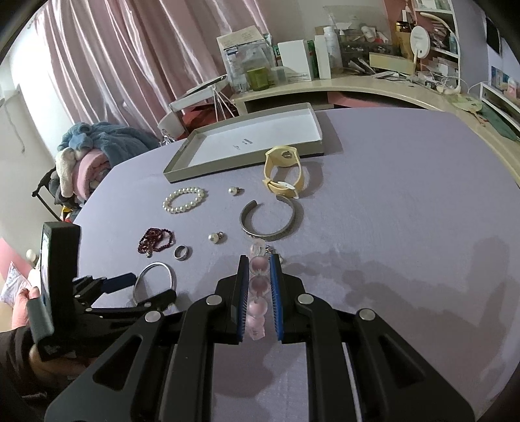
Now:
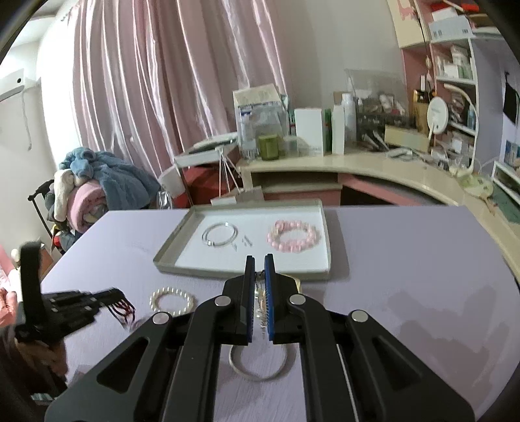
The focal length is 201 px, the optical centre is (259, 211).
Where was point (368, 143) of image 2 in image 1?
[354, 68]
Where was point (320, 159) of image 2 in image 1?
[309, 83]
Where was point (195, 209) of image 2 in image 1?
[196, 131]
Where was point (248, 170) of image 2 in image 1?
[242, 100]
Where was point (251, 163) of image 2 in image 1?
[243, 95]
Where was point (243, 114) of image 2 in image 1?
[229, 54]
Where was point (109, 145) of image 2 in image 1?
[103, 117]
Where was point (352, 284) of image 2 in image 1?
[346, 155]
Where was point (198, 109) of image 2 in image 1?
[186, 61]
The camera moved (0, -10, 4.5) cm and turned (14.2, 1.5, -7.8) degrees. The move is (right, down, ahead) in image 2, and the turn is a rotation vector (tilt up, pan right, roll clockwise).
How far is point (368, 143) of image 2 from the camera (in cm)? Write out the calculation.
Match in image 1: (354, 68)
Lens distortion: too large to triangulate
Depth by eye ≈ 75.3 cm
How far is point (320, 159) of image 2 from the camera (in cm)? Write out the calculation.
Match in image 1: (309, 83)
Lens distortion: too large to triangulate
Depth by eye ≈ 72.2 cm
